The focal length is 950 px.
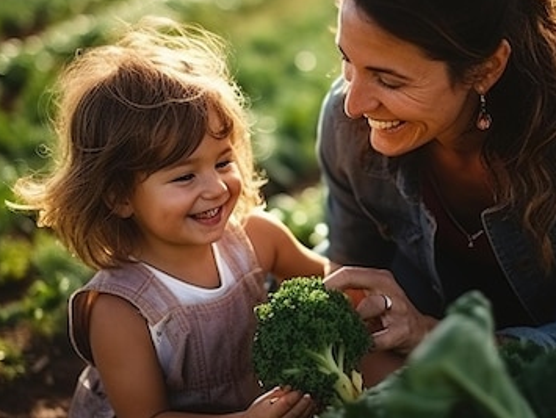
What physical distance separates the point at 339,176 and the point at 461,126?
62 centimetres

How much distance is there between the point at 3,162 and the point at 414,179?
408cm

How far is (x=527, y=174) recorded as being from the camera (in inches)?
112

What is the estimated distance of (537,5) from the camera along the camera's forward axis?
8.97ft

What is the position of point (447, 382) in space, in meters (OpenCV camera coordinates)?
(0.30, 0.31, 1.65)

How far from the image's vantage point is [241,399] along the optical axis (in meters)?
2.94

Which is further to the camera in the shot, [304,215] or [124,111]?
[304,215]

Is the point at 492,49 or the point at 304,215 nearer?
the point at 492,49

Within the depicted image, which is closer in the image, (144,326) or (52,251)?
(144,326)

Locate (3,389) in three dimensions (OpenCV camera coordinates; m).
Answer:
(-1.11, 0.74, 3.96)

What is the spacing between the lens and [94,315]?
2733 mm

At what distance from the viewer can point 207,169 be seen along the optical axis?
2787 mm

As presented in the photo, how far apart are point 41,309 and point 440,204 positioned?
200 cm

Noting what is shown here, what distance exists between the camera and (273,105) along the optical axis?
7.98 meters

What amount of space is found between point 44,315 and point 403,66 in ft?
7.63

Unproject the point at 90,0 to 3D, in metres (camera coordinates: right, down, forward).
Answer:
(-3.38, -3.77, 17.47)

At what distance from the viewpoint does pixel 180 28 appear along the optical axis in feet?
10.3

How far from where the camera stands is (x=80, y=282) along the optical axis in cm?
446

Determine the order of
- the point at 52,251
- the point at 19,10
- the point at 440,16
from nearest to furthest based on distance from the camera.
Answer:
the point at 440,16 → the point at 52,251 → the point at 19,10

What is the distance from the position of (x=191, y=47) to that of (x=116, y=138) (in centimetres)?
52

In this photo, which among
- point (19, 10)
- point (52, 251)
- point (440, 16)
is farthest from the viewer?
point (19, 10)

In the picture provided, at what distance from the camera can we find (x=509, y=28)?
2667mm

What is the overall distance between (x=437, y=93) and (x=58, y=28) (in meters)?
11.2
